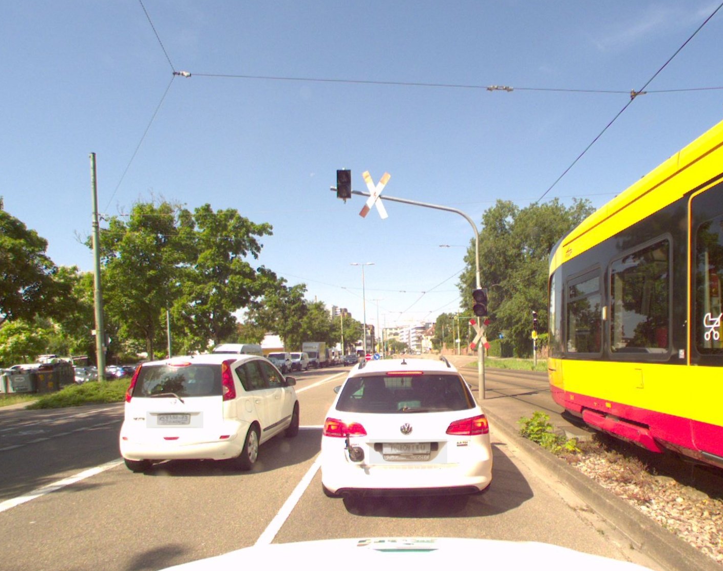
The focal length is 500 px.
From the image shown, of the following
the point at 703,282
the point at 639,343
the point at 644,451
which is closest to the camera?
the point at 703,282

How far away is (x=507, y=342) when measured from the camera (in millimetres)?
63183

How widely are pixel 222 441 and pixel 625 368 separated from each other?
195 inches

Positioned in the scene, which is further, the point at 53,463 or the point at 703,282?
the point at 53,463

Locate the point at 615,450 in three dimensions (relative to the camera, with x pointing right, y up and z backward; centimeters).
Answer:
(357, -228, -655)

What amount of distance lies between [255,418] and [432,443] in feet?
10.4

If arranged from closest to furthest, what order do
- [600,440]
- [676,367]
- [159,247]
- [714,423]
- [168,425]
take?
[714,423] < [676,367] < [168,425] < [600,440] < [159,247]

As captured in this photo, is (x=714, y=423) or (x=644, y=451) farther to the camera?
(x=644, y=451)

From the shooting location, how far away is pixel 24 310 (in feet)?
91.3

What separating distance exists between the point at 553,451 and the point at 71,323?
6643cm

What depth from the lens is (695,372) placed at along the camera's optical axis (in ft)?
14.2

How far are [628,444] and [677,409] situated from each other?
98.9 inches

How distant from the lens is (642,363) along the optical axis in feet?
17.4

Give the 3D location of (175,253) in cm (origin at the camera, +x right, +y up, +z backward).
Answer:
(-940, 147, -2655)

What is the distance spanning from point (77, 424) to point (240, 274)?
23.4m

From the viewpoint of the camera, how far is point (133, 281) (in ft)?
78.6

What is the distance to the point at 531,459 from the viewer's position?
21.1ft

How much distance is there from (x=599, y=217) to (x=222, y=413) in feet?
18.2

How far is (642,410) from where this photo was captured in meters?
5.29

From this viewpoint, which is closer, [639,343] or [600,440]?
[639,343]

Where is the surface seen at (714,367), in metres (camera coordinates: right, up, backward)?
(3.04, -0.70, -4.04)

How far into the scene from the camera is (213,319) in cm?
3735

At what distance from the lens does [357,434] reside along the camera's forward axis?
465cm
